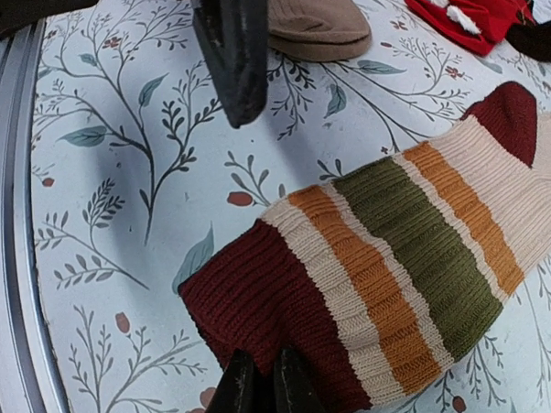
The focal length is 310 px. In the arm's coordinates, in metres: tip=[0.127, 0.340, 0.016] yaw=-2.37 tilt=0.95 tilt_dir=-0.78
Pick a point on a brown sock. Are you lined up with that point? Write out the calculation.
Brown sock: pixel (316, 22)
Where the gripper would land if lowered vertically: (264, 358)
Offset right in the picture ≈ 0.038 m
Offset up in the picture ≈ 0.184 m
Picture right, in the arm's axes = (cos(yaw), sin(yaw)) = (cos(-2.37), sin(-2.37)) = (-0.717, -0.697)
Picture up, in the arm's axes = (-sin(yaw), cos(yaw)) = (0.697, -0.717)
Move = offset right × picture right + offset up × picture up = 0.038 × (-0.717, -0.697) + 0.184 × (0.697, -0.717) = (0.101, -0.158) m
Goal = tip + move = (0.127, 0.340) + (0.101, -0.158) = (0.228, 0.182) m
Distance to move = √(0.101² + (-0.158)²) = 0.188 m
Lined up (within 0.02 m)? 0.188 ≥ 0.02, so no
